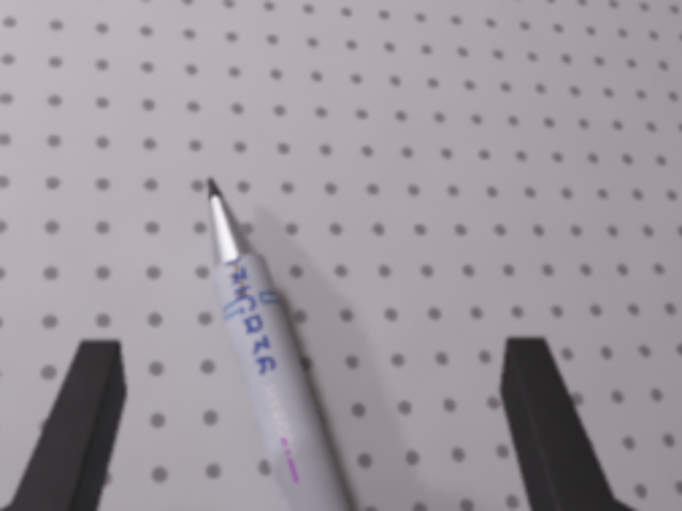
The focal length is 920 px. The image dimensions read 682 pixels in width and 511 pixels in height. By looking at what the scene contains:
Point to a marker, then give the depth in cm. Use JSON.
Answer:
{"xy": [299, 455], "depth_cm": 18.4}

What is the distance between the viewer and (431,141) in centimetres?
23.8

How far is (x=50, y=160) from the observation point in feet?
0.677

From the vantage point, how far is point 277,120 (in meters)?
0.227

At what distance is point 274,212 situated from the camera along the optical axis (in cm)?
21.7

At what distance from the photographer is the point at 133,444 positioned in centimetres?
18.8

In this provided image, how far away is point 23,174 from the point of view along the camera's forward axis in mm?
203

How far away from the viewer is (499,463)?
208 mm

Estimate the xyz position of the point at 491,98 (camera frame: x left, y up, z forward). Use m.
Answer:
(-0.041, 0.043, 0.249)

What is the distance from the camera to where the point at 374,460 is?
20.1cm

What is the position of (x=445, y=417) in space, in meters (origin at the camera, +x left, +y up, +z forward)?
(-0.023, -0.036, 0.209)
